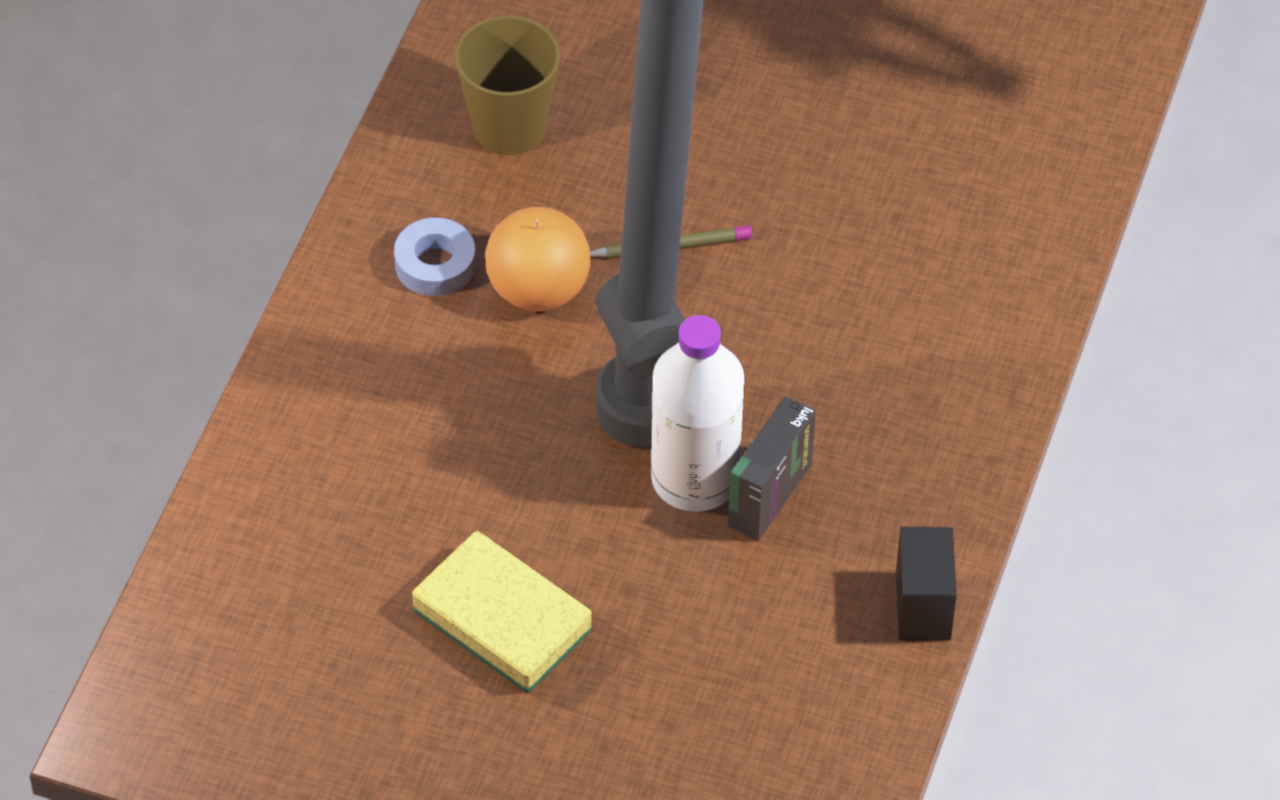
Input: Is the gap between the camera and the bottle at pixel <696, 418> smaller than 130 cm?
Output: no
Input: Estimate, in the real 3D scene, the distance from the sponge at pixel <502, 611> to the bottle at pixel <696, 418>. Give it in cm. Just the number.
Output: 20
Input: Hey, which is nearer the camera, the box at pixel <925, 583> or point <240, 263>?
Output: box at pixel <925, 583>
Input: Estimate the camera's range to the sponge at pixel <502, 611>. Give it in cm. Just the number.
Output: 307
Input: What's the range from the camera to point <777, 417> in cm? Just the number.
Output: 312
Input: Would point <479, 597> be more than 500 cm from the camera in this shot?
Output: no
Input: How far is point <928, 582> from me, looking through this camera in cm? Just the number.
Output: 305
